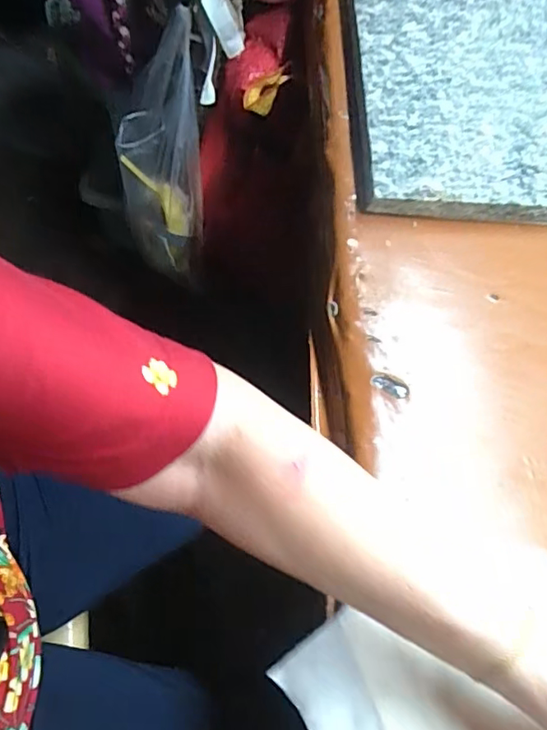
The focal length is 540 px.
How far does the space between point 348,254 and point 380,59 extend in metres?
0.204

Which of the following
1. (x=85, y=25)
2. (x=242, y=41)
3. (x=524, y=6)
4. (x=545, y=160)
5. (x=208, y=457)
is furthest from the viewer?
(x=85, y=25)

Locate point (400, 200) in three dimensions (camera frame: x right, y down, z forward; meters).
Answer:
(0.100, -0.130, 0.466)

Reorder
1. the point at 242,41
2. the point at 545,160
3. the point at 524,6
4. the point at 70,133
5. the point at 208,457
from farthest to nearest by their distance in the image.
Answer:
the point at 70,133
the point at 242,41
the point at 524,6
the point at 545,160
the point at 208,457

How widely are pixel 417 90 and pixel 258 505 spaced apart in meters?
0.430

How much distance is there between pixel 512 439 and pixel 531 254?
164 mm

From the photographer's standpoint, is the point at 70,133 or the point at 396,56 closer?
the point at 396,56

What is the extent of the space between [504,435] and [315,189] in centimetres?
44.4

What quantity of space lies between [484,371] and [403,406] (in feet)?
0.231

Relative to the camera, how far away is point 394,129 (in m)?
0.495

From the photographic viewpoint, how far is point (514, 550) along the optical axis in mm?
354

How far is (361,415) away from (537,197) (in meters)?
0.240

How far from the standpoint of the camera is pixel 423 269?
17.93 inches

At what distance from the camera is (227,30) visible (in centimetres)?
67.3

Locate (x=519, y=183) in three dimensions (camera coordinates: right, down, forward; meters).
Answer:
(0.198, -0.145, 0.483)

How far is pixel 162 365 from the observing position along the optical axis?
230 mm

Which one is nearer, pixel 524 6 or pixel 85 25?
pixel 524 6

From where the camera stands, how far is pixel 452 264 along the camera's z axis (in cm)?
46.1

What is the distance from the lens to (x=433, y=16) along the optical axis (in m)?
0.570

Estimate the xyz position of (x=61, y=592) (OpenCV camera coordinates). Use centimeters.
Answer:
(-19.9, 21.4, 47.2)

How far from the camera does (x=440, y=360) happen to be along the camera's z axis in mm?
420

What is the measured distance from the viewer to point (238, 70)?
2.178 feet

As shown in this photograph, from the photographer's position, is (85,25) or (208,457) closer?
(208,457)
